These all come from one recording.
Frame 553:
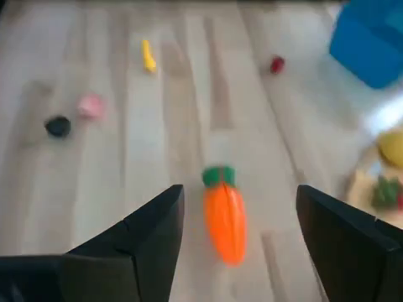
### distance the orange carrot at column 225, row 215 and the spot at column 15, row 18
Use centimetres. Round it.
44

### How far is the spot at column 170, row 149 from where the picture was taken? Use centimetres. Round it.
32

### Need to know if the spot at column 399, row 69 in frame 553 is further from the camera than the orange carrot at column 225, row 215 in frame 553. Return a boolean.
True

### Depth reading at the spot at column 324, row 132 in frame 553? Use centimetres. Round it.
34

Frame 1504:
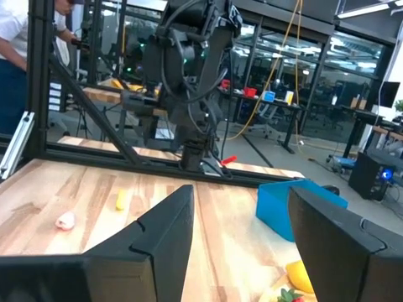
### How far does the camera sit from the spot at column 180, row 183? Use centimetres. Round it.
67

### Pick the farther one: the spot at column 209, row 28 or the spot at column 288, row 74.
spot at column 288, row 74

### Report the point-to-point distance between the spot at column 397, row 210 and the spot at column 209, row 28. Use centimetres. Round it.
370

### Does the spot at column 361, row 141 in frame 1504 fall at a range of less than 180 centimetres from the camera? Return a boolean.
False

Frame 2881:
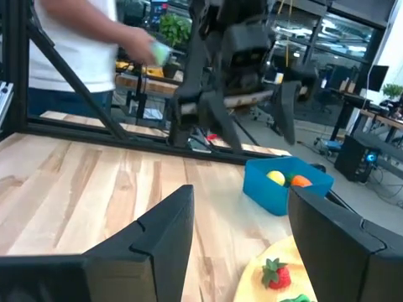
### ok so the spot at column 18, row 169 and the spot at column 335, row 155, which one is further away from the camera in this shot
spot at column 335, row 155

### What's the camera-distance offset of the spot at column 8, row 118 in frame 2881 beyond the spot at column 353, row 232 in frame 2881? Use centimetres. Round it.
52

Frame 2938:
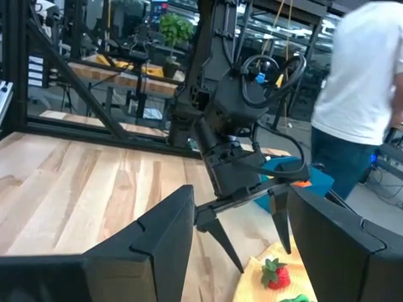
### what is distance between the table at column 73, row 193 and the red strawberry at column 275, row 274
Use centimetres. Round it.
33

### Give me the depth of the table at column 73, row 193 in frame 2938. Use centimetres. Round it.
45

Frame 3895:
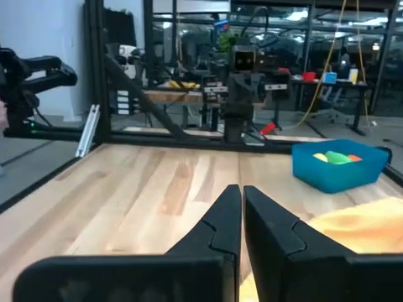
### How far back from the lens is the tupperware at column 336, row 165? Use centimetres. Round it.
49

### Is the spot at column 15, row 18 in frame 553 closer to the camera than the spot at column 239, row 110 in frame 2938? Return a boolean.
False

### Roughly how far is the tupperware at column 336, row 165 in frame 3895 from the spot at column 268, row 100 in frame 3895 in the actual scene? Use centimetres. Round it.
20

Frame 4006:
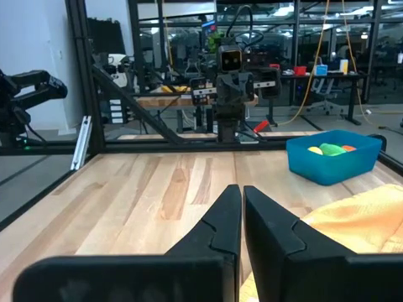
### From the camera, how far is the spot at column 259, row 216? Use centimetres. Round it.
8

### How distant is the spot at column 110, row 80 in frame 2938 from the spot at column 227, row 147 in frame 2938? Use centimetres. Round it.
143

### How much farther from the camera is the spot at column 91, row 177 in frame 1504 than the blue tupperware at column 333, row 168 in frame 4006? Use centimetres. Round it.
11

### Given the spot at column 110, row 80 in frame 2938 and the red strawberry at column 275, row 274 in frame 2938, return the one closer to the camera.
red strawberry at column 275, row 274 in frame 2938

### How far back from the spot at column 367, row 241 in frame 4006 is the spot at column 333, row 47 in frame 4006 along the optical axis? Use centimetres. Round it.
387

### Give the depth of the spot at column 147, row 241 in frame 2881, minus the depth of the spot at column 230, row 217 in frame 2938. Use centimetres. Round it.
-42

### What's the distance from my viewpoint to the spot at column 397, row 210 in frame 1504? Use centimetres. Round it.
311

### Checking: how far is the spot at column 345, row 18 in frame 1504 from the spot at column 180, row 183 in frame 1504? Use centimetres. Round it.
510

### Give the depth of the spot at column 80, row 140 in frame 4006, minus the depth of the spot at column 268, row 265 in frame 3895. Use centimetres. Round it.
62

